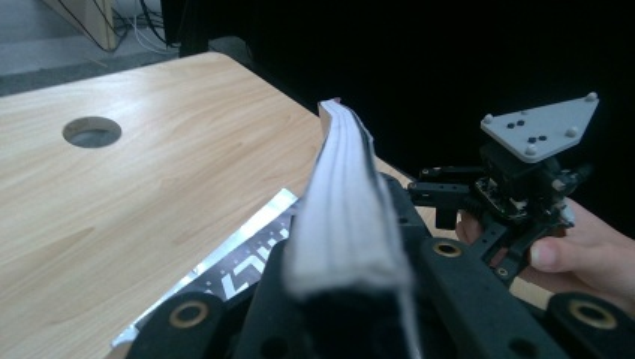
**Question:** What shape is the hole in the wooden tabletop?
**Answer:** Round

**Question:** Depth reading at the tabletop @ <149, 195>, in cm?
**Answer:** Close to 29.8 cm.

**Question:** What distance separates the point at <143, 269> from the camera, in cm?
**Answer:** 25.0 cm or so.

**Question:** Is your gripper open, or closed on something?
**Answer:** Closed on something

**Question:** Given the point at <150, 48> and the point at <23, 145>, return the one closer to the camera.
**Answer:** Pretty sure it's the point at <23, 145>.

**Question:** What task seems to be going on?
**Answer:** A white, layered object is being held in the gripper over a wooden table, perhaps to be moved or put down.

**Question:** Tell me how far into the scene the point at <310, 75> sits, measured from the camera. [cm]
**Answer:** 131.3 cm.

